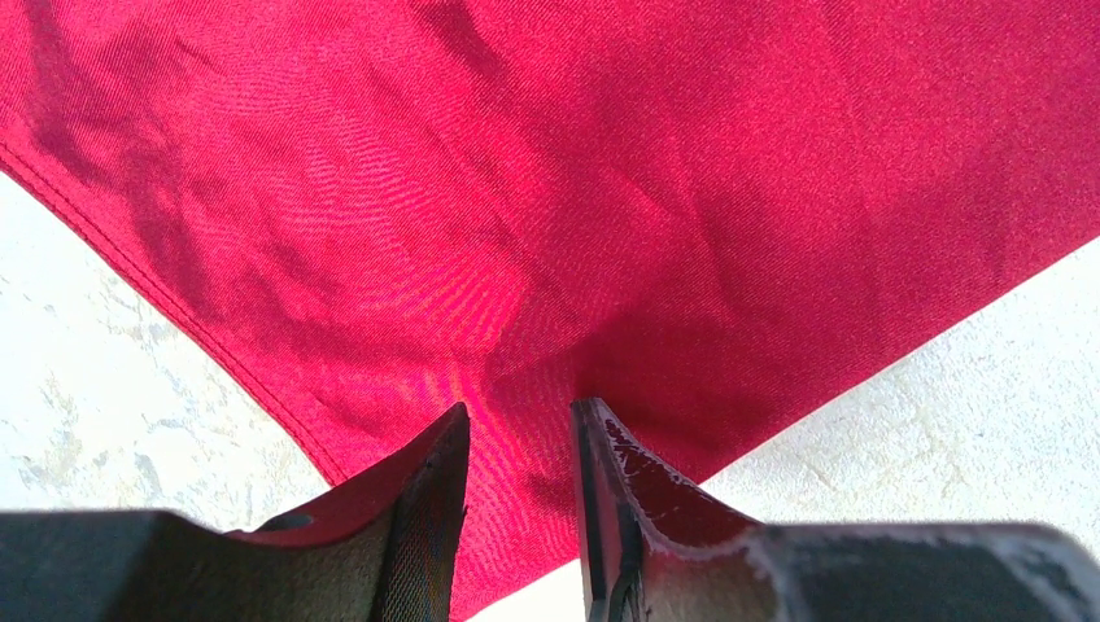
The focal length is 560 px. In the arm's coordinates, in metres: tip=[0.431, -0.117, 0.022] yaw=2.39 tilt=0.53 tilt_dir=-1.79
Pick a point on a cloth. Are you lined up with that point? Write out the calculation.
Cloth: at (506, 206)
Spot straight below the gripper: (536, 399)
Offset right in the picture ~ -0.007 m
Offset up in the picture ~ 0.052 m
Picture right, in the arm's axes = (cos(yaw), sin(yaw)) = (cos(2.39), sin(2.39)) = (-0.731, 0.683)
Picture up, in the arm's axes = (-sin(yaw), cos(yaw)) = (-0.683, -0.731)
Move = offset right * picture right + offset up * picture up = -0.007 * (-0.731, 0.683) + 0.052 * (-0.683, -0.731) = (-0.030, -0.043) m
Goal = tip + move = (0.431, -0.117) + (-0.030, -0.043) = (0.401, -0.160) m
Distance to move = sqrt((-0.030)**2 + (-0.043)**2) = 0.052 m
Lined up (within 0.02 m)? 0.052 >= 0.02, so no
